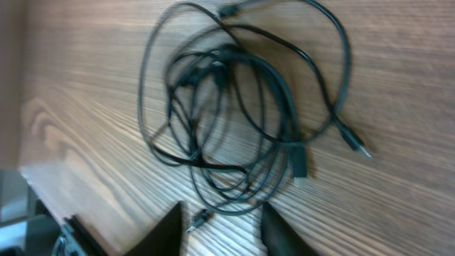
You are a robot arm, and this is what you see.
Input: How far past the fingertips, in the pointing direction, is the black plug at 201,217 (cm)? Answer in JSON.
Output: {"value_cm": 10.7}
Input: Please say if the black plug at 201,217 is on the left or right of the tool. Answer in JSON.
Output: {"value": "left"}
